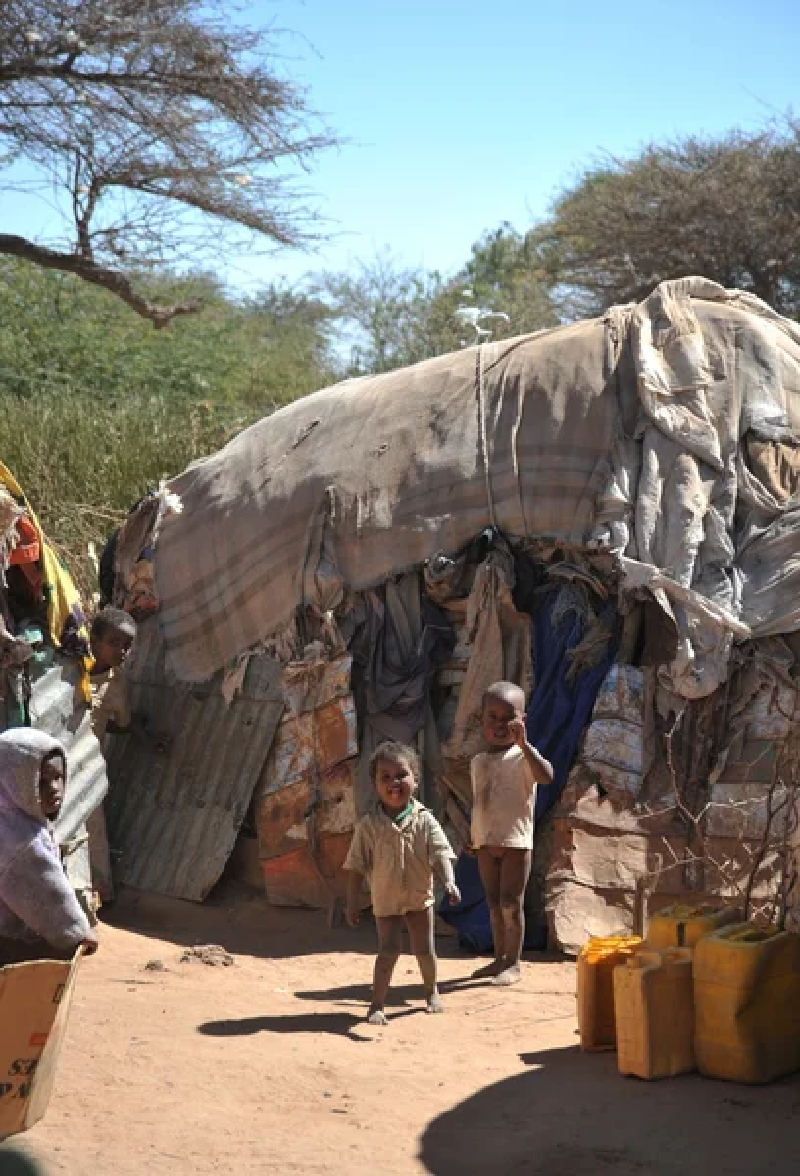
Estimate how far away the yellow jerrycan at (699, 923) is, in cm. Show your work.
Edge pixels: (649, 920), (739, 920)
Actual size: about 32.2 cm
Size in pixels = 739 - 649 = 90 px
Focal length: about 1780 px
Depth = focal length * actual size / size in pixels = 1780 * 32.2 / 90 = 636.8 cm
